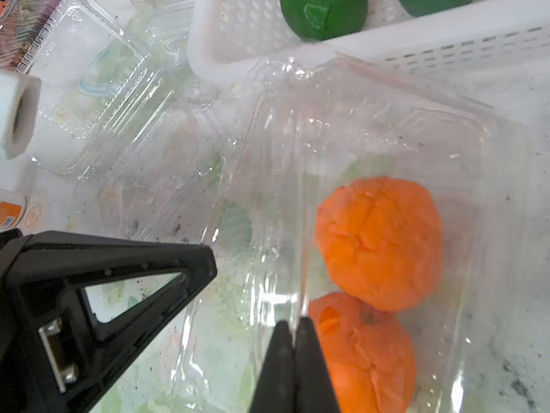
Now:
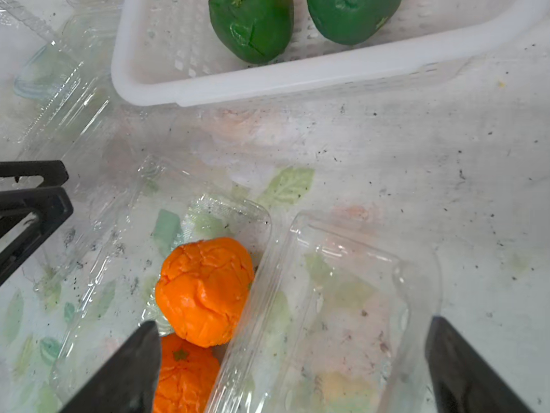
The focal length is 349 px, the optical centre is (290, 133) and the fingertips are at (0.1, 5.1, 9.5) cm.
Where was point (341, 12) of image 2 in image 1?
out of view
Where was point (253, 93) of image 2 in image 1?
[335, 60]
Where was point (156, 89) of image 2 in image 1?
[229, 67]
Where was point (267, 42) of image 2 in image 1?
[342, 25]
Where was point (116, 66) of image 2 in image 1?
[192, 45]
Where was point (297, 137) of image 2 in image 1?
[375, 121]
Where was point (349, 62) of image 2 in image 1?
[448, 22]
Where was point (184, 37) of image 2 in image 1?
[253, 25]
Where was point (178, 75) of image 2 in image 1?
[250, 56]
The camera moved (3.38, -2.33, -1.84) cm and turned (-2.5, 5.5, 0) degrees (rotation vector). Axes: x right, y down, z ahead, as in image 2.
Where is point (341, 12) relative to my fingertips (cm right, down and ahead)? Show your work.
Match in image 1: out of view, so can't triangulate
Depth by eye ≈ 24.1 cm
Right of the camera ≈ 3.5 cm
Down from the camera ≈ -7.8 cm
From the fingertips = (right, down, depth) - fingertips = (3.5, -7.8, 24.1) - (0.1, 5.1, 9.5) = (3.4, -12.9, 14.6) cm
Between the fingers? no
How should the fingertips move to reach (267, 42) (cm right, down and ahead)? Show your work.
Match in image 1: (342, 25)
Lens distortion: small
Corrected for the turn = (342, 25) rotated by (2.5, -5.5, 0) degrees = (309, 9)
Shift in x = 309 - 267 = 42 px
Pixels from centre = 309 - 290 = 19 px
Depth = (focal length × move right - pixels from centre × move ahead) / shift = (349 × 3.38 - 19 × (-1.84)) / 42 = (1179.62 - (-34.96)) / 42 = 1214.58 / 42 = 28.9 cm
Right of the camera ≈ -1.9 cm
Down from the camera ≈ -7.0 cm
From the fingertips = (right, down, depth) - fingertips = (-1.9, -7.0, 28.9) - (0.1, 5.1, 9.5) = (-2.0, -12.1, 19.4) cm
Between the fingers? no
